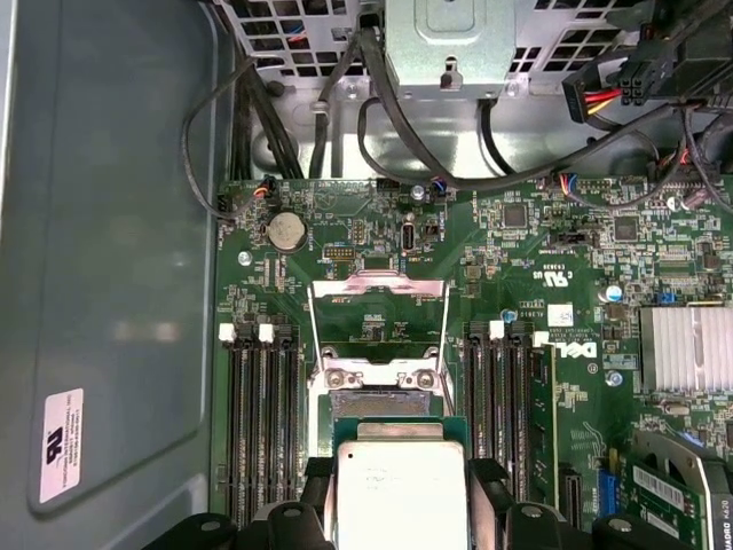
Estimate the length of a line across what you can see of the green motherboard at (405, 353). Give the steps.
True span ≈ 22.6 cm
Opposite edges: (214, 352), (642, 355)
Span in pixels = √((642 − 214)² + (355 − 352)²) = 428 px
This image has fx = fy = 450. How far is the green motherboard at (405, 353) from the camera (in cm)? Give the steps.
Depth = focal length × true span / span in pixels = 450 × 22.6 / 428 = 23.8 cm
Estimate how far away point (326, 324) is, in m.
0.243
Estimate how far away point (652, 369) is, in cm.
22.4
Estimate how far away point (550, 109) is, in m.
0.262
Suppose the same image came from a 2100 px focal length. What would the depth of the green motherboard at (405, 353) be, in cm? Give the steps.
Depth = focal length × true span / span in pixels = 2100 × 22.6 / 428 = 110.9 cm
